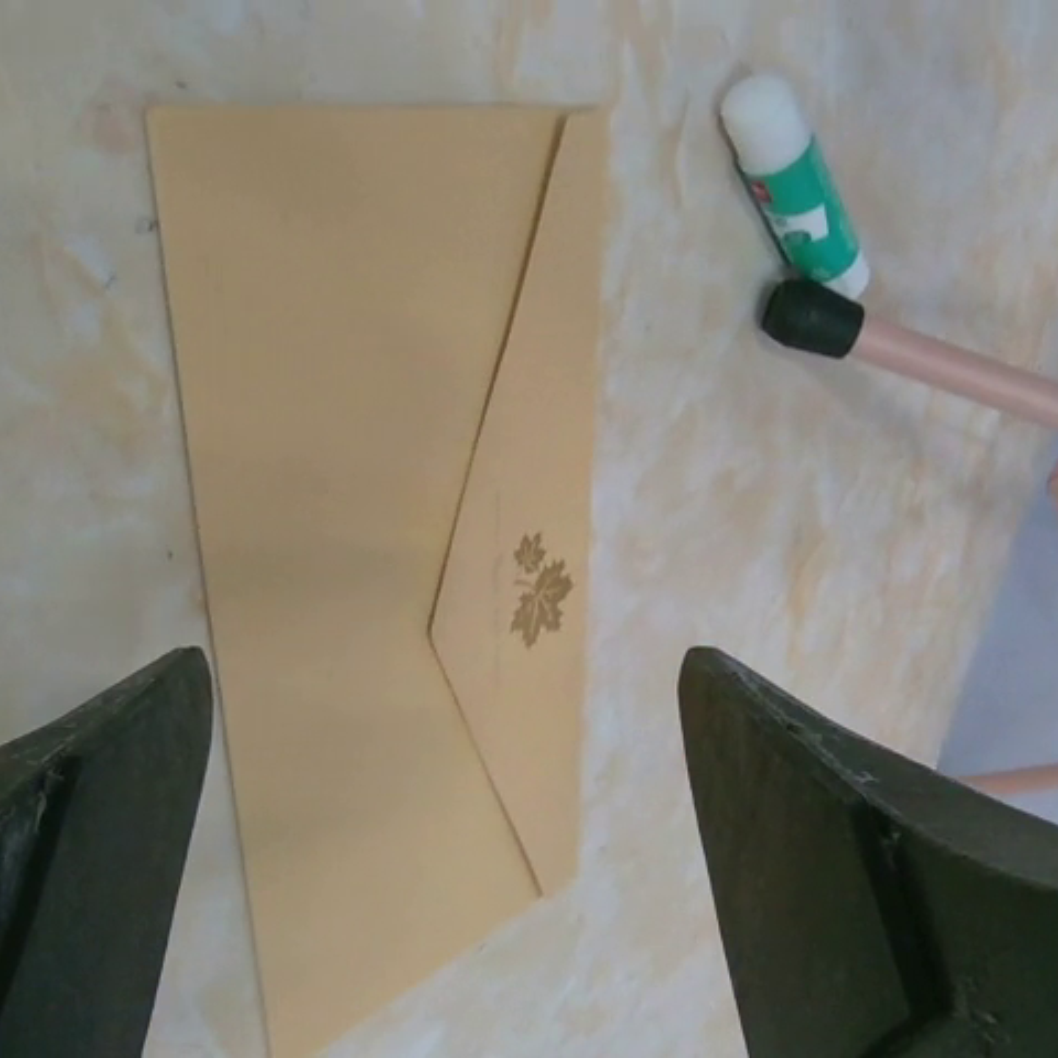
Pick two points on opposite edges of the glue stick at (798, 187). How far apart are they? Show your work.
Physical span ≈ 1.9 cm
Endpoints: (760, 206), (827, 174)
Span in the image = √((827 - 760)² + (206 - 174)²) = 74 px
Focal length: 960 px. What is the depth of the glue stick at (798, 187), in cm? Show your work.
Distance = focal length · physical span / span in the image = 960 · 1.9 / 74 = 24.6 cm
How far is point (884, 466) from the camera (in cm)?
38.2
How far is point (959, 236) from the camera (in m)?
0.369
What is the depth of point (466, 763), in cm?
25.0
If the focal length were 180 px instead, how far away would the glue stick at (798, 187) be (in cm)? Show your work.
Distance = focal length · physical span / span in the image = 180 · 1.9 / 74 = 4.6 cm
